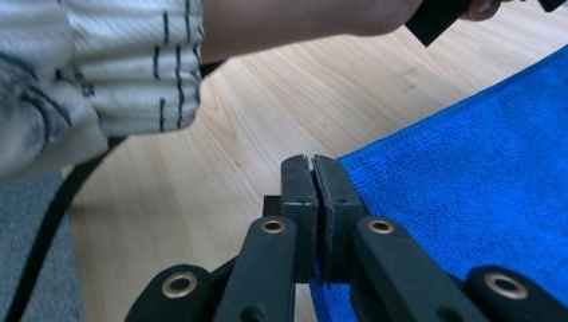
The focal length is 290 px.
Q1. Can you tell me whether the point at (277, 173) or the point at (533, 24) is closer to the camera?
A1. the point at (277, 173)

Q2. Which has the lower depth value, the point at (99, 200) or the point at (527, 35)?
A2. the point at (99, 200)

Q3. I need to know: is the point at (205, 168) nearer the camera than the point at (507, 31) is? (Y/N)
A3. Y

Q4. Find the depth of the point at (208, 262). [cm] A rough figure will do. Spell it out.
A4. eighteen centimetres

Q5. Let me check the distance from the point at (99, 200) to the point at (507, 31). [cm] A rough figure will do. Spell it out.
A5. forty-six centimetres

Q6. How far are the point at (533, 24) and the point at (208, 262) from each other? [cm] A rough figure will do. Spell it out.
A6. forty-five centimetres

